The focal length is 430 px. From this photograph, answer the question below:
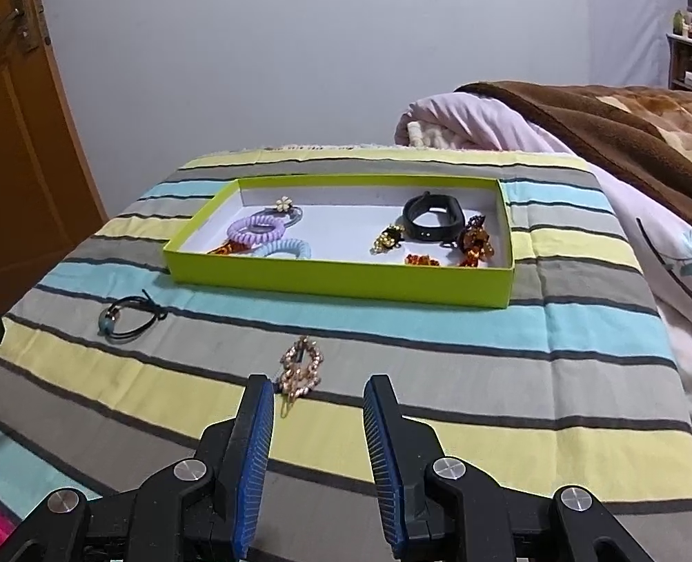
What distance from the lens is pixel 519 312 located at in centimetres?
28.1

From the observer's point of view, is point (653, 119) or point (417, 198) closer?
point (417, 198)

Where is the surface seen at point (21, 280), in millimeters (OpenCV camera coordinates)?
(-1085, -3, 1121)

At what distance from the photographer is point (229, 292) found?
0.335m

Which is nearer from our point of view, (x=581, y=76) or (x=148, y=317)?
(x=148, y=317)

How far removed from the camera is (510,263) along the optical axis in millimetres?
281

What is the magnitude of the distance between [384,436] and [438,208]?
34.3cm

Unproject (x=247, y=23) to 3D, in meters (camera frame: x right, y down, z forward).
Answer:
(-0.303, -0.831, 1.157)

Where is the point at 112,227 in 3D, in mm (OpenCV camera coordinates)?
(-291, -67, 471)

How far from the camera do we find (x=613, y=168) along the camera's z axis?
567 mm

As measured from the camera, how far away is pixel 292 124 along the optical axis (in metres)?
1.395

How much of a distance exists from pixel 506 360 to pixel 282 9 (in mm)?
1332

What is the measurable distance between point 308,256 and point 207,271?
0.275ft

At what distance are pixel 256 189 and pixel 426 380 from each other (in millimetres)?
298

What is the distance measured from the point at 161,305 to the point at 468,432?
25.6 cm

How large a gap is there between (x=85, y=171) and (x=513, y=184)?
1.058m

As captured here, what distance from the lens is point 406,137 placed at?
87.5 centimetres

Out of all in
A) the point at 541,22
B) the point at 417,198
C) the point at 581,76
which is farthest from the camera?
the point at 581,76

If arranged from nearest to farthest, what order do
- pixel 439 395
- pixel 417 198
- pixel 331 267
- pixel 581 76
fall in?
pixel 439 395 < pixel 331 267 < pixel 417 198 < pixel 581 76

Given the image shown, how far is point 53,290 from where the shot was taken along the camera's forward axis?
14.48 inches

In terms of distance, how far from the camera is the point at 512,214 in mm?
391

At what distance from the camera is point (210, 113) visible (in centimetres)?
129.8

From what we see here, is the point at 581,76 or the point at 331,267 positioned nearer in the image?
the point at 331,267
